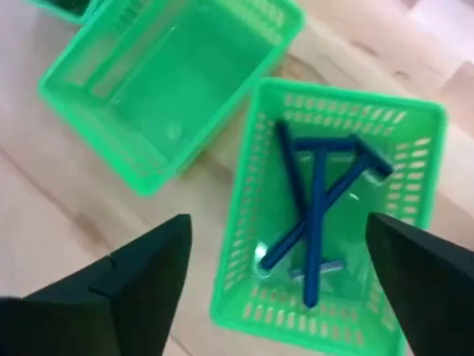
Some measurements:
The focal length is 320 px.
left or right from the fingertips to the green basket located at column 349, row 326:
right
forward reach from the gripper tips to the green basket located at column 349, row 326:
0.06 metres
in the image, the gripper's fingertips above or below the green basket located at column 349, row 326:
above
